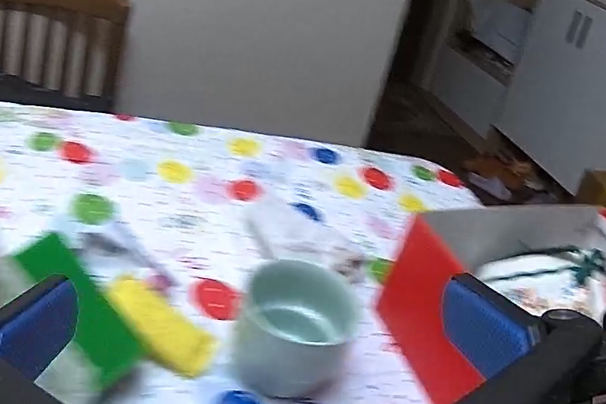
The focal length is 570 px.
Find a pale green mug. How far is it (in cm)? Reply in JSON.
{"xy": [298, 318], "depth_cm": 43.3}
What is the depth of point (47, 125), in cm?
65.3
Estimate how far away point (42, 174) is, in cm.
56.6
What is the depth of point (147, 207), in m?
0.564
